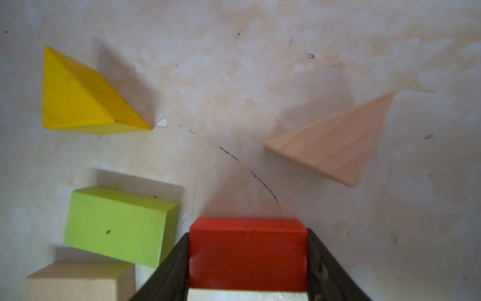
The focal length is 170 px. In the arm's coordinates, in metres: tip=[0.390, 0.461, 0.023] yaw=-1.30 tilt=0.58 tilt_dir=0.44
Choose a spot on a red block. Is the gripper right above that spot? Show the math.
Red block: pixel (247, 250)
Spot straight below the gripper: (242, 244)
Error right in the picture ≈ 0.004 m
Error up in the picture ≈ 0.002 m
Picture right, in the arm's axes = (cos(yaw), sin(yaw)) = (cos(-1.30), sin(-1.30)) = (0.267, -0.964)
Picture up, in the arm's axes = (-sin(yaw), cos(yaw)) = (0.964, 0.267)
Move = error right × picture right + error up × picture up = 0.004 × (0.267, -0.964) + 0.002 × (0.964, 0.267) = (0.003, -0.003) m
New position = tip + move = (0.390, 0.461) + (0.003, -0.003) = (0.393, 0.458) m
Distance to move = √(0.003² + (-0.003)²) = 0.004 m
Lined up (within 0.02 m)? 0.004 < 0.02, so yes
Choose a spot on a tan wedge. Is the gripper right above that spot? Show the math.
Tan wedge: pixel (330, 146)
Spot straight below the gripper: (242, 244)
Error right in the picture ≈ 0.040 m
Error up in the picture ≈ 0.049 m
Picture right, in the arm's axes = (cos(yaw), sin(yaw)) = (cos(-1.30), sin(-1.30)) = (0.267, -0.964)
Picture up, in the arm's axes = (-sin(yaw), cos(yaw)) = (0.964, 0.267)
Move = error right × picture right + error up × picture up = 0.040 × (0.267, -0.964) + 0.049 × (0.964, 0.267) = (0.058, -0.025) m
New position = tip + move = (0.390, 0.461) + (0.058, -0.025) = (0.448, 0.436) m
Distance to move = √(0.058² + (-0.025)²) = 0.063 m
Lined up (within 0.02 m)? 0.063 ≥ 0.02, so no
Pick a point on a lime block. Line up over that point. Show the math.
Lime block: pixel (117, 227)
Spot straight below the gripper: (242, 244)
Error right in the picture ≈ -0.069 m
Error up in the picture ≈ 0.009 m
Picture right, in the arm's axes = (cos(yaw), sin(yaw)) = (cos(-1.30), sin(-1.30)) = (0.267, -0.964)
Picture up, in the arm's axes = (-sin(yaw), cos(yaw)) = (0.964, 0.267)
Move = error right × picture right + error up × picture up = -0.069 × (0.267, -0.964) + 0.009 × (0.964, 0.267) = (-0.010, 0.069) m
New position = tip + move = (0.390, 0.461) + (-0.010, 0.069) = (0.380, 0.530) m
Distance to move = √((-0.010)² + 0.069²) = 0.070 m
Lined up to begin with (within 0.02 m)? 0.070 ≥ 0.02, so no
